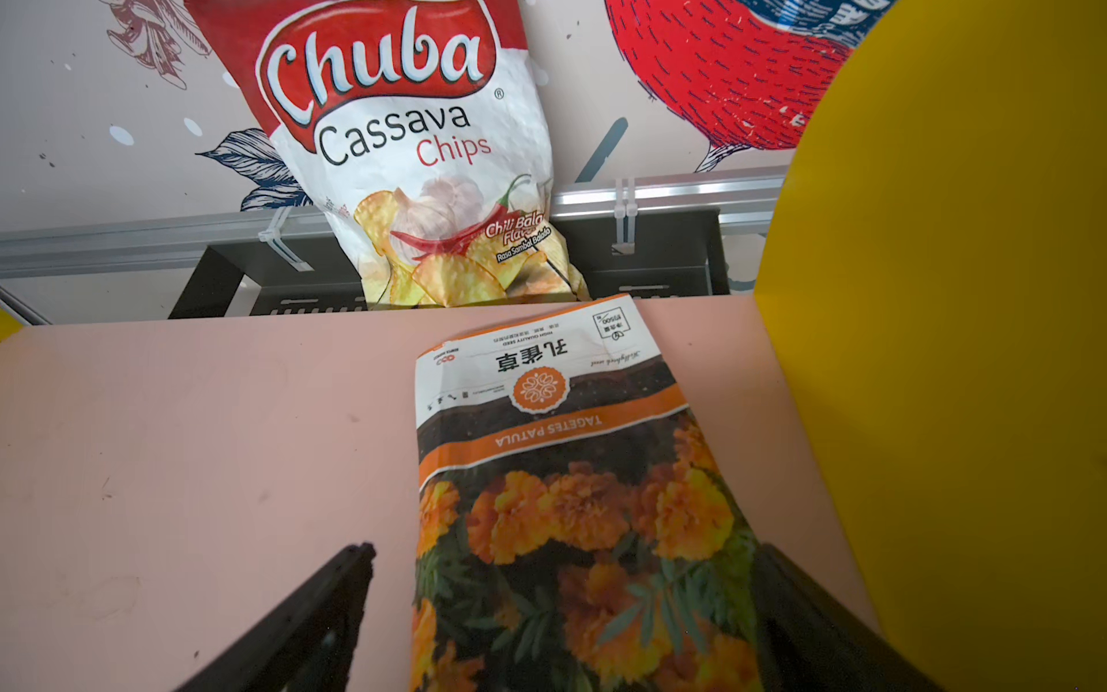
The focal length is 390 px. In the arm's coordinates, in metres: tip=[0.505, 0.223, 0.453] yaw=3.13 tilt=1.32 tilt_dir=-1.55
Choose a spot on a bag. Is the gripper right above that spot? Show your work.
Bag: at (586, 549)
Where the gripper would land: (566, 600)
Offset right in the image ≈ 0.006 m
Offset up in the image ≈ 0.013 m
Image right, in the arm's axes = (cos(yaw), sin(yaw)) = (cos(3.13), sin(3.13)) = (-1.000, 0.012)
Image up, in the arm's axes = (-sin(yaw), cos(yaw)) = (-0.012, -1.000)
Move = offset right · image right + offset up · image up = 0.006 · (-1.000, 0.012) + 0.013 · (-0.012, -1.000) = (-0.006, -0.013) m
Goal = tip + move = (0.505, 0.223) + (-0.006, -0.013) = (0.499, 0.210) m
Length of the move = √((-0.006)² + (-0.013)²) = 0.014 m
Lined up (within 0.02 m)? 0.014 < 0.02, so yes
